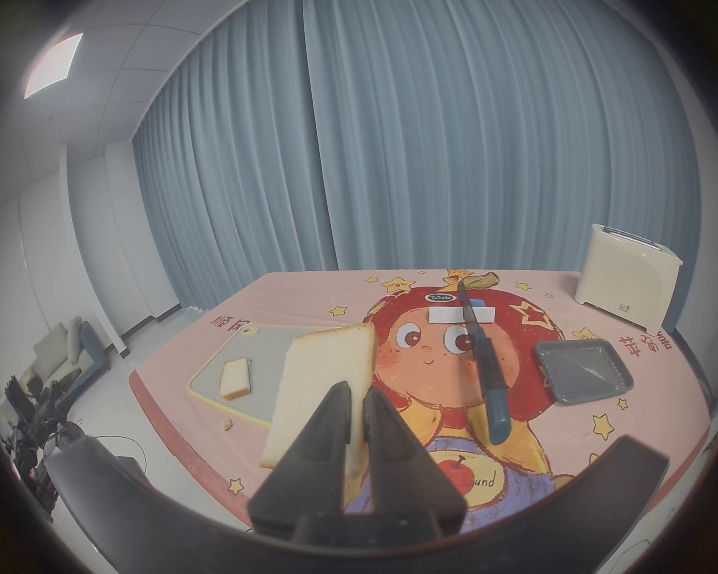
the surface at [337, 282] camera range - 54.7 centimetres.
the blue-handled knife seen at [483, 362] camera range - 17.2 centimetres.
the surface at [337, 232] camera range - 107.1 centimetres.
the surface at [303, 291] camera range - 52.7 centimetres.
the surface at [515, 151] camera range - 62.1 centimetres.
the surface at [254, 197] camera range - 121.0 centimetres.
